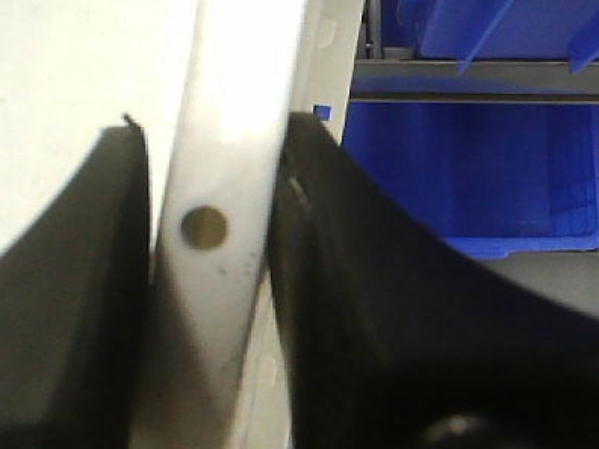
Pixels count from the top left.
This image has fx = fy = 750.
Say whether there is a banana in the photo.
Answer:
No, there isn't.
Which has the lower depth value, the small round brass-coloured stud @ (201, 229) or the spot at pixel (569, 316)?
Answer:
Looks like the spot at pixel (569, 316).
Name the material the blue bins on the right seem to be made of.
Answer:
Plastic.
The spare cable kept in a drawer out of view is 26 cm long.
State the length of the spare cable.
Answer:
26 cm.
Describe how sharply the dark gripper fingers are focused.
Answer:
They are blurry.
